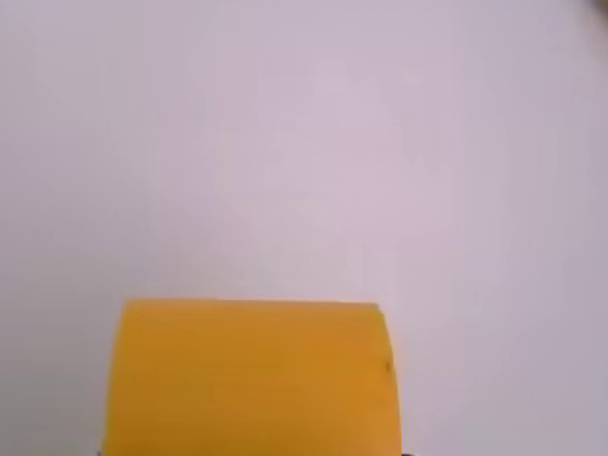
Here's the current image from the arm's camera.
Operator: How far off is the surface at (x=359, y=217) from the surface at (x=314, y=451)?
Robot: 147 millimetres
Operator: Tell me how far into the scene the surface at (x=359, y=217) sits, measured from the camera.
Robot: 225 millimetres
Operator: Is the surface at (x=314, y=451) further away from the camera than the surface at (x=143, y=41)? Yes or no?
Robot: no
